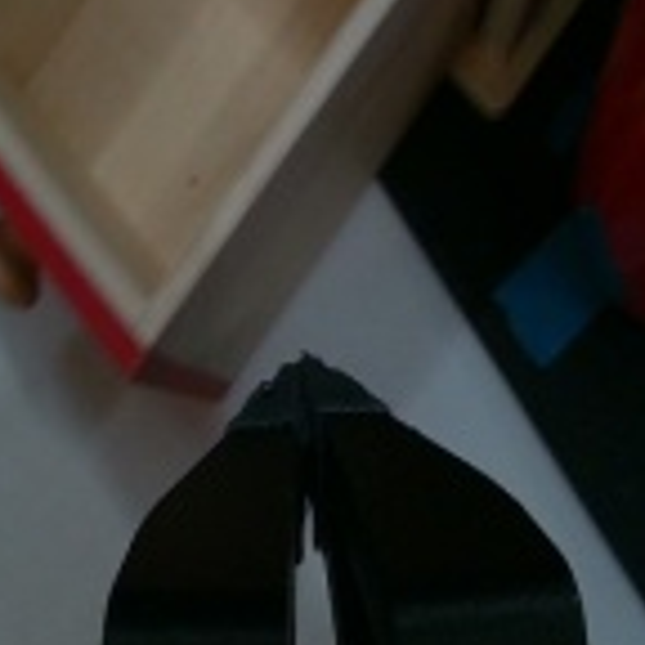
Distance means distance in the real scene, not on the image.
The estimated distance from point (87, 29) to point (42, 485) is 5 inches.
The z-distance from the camera to point (382, 324) is 9 inches.
For point (284, 535) versus point (87, 29), closer to the camera is point (284, 535).
The distance of point (105, 490) from point (284, 535) is about 6 inches.
Point (24, 29) lies at roughly 8 inches from the camera.
Between point (105, 490) and point (405, 580), the one that comes first in depth is point (405, 580).
As far as I can tell, point (42, 485) is 9 inches from the camera.
